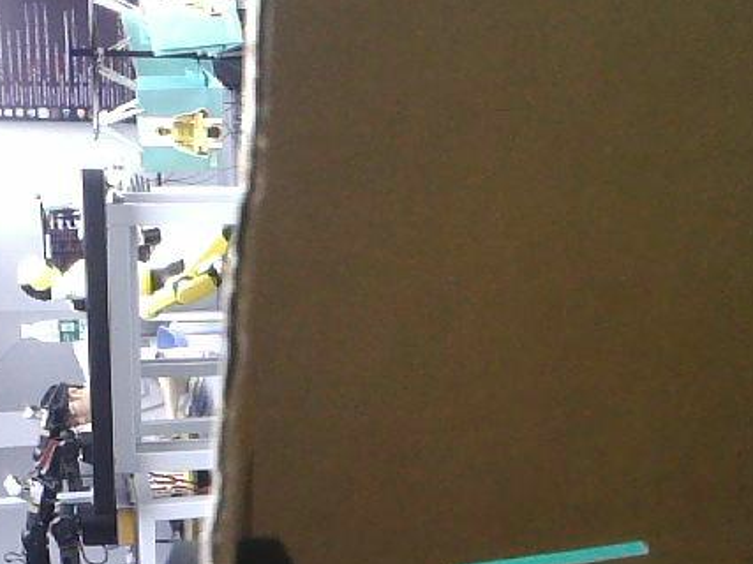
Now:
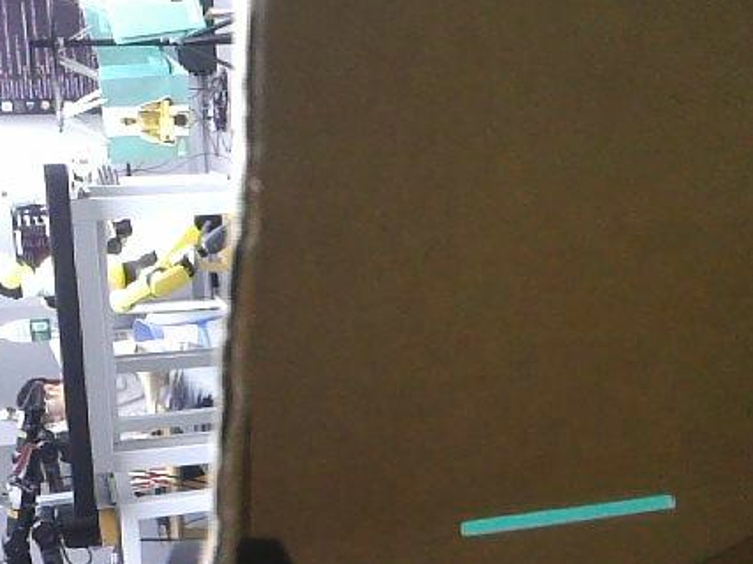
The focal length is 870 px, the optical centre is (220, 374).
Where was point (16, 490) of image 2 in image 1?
[38, 486]
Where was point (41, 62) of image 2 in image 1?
[79, 71]
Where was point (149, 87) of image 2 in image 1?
[184, 99]
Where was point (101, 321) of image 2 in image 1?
[129, 325]
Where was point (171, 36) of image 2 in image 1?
[209, 49]
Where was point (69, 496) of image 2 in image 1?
[88, 495]
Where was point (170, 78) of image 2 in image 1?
[206, 91]
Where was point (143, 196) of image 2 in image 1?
[174, 204]
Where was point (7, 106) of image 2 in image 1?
[44, 113]
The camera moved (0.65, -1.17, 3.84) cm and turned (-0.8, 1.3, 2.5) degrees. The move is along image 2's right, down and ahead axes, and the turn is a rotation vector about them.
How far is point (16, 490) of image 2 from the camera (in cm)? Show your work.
Match in image 1: (38, 486)
Lens distortion: small
Corrected for the turn = (38, 486) rotated by (0.8, -1.3, -2.5) degrees = (22, 482)
Parallax in y = 482 - 490 = -8 px, too small to triangulate
Estimated depth ≈ 204.7 cm
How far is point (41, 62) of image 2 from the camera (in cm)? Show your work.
Match in image 1: (79, 71)
Lens distortion: small
Corrected for the turn = (79, 71) rotated by (0.8, -1.3, -2.5) degrees = (44, 63)
Parallax in x = 44 - 41 = 3 px, too small to triangulate
Estimated depth ≈ 483.9 cm
